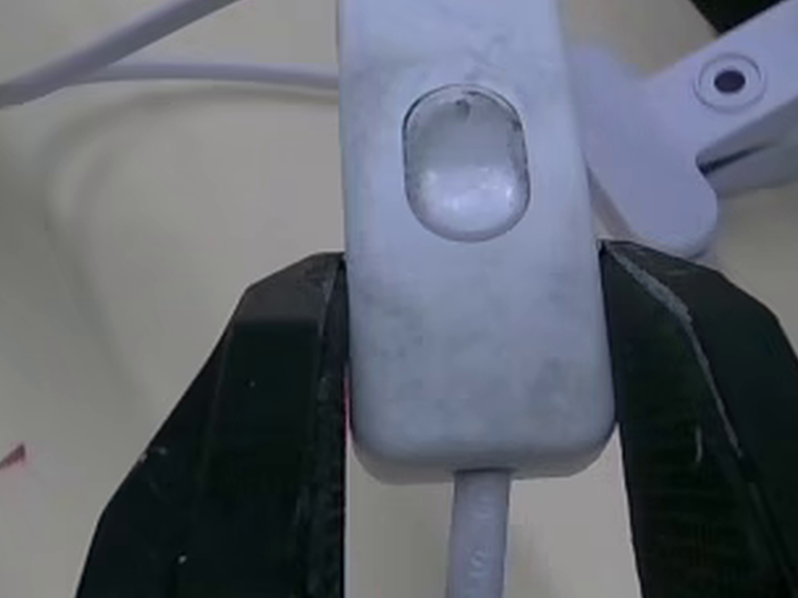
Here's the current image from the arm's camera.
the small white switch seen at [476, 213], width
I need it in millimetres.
Around 11 millimetres.
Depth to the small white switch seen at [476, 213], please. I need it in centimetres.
Around 9.5 centimetres.
